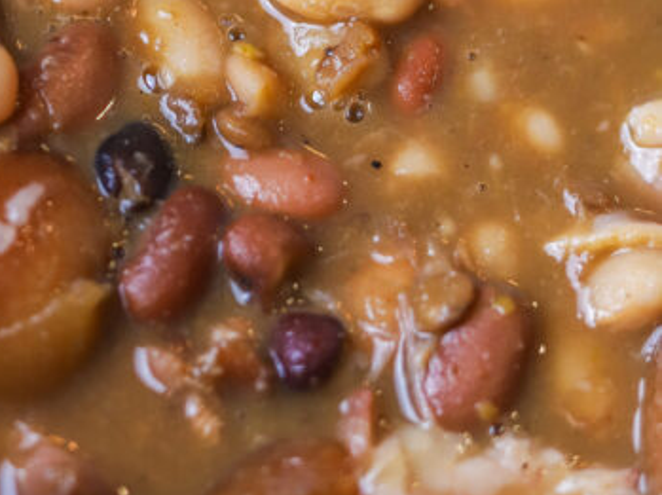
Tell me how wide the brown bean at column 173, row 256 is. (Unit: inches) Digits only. 0.3
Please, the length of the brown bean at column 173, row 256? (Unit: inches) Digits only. 0.5
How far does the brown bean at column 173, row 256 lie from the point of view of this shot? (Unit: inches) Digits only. 11.4
